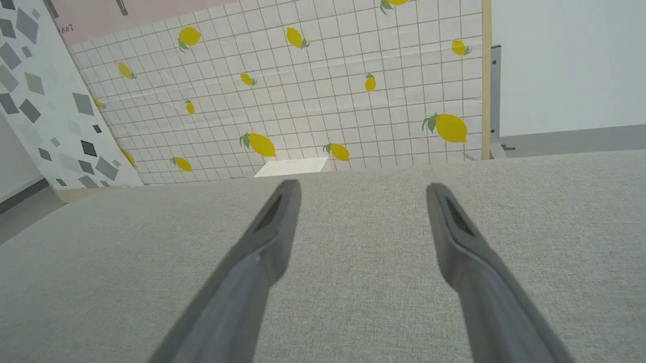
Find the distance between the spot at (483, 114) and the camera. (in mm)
~794 mm
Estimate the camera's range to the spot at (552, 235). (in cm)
~24.8 cm
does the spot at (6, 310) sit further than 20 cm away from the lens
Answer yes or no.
yes
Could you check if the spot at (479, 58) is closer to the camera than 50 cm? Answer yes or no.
no
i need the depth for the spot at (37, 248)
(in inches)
~18.0 in
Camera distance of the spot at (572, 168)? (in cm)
~32.9 cm
